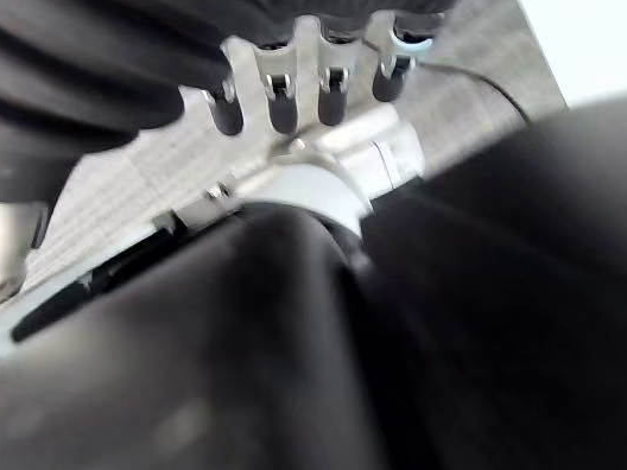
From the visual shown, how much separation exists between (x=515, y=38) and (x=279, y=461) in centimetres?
78.0

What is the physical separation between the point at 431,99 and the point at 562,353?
699 millimetres

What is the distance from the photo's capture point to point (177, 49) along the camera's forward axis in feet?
0.16

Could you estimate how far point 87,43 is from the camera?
4.4 cm

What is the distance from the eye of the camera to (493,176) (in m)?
0.07

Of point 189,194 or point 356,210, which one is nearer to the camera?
point 356,210

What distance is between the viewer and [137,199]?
70.8cm

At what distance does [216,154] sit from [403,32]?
0.59 metres

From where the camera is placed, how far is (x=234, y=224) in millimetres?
59

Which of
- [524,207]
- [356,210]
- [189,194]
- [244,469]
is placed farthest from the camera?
[189,194]

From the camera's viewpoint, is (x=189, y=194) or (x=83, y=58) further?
(x=189, y=194)

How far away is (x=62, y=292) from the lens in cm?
8.5

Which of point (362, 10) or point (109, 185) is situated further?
point (109, 185)

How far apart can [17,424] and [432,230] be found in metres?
0.07

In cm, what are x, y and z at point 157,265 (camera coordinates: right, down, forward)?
(-2.7, 0.5, 6.0)

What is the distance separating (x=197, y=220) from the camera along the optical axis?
8.3 cm

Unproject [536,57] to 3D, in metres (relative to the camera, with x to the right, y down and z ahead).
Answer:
(0.371, -0.298, 0.642)

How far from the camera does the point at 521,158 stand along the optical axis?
6.4cm

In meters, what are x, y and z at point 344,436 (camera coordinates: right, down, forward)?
(0.003, 0.022, 0.039)

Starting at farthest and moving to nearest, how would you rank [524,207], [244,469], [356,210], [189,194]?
[189,194] > [356,210] > [524,207] > [244,469]

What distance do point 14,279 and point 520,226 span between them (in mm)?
175

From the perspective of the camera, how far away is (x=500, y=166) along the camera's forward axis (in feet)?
0.21
